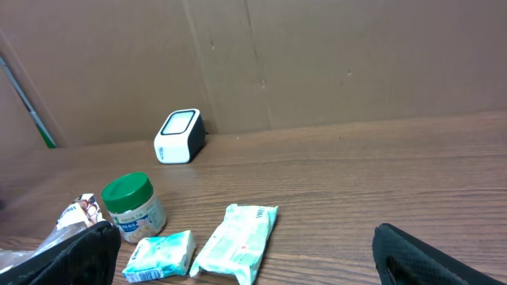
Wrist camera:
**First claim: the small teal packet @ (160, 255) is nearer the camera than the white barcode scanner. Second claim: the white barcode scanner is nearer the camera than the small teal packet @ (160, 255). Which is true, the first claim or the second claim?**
The first claim.

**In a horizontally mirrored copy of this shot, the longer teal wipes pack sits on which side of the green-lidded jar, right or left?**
Left.

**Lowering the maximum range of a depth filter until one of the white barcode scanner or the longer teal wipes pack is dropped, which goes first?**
The white barcode scanner.

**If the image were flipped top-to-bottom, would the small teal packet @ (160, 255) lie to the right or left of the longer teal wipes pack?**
Left.

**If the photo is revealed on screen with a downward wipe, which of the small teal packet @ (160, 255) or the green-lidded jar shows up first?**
The green-lidded jar.

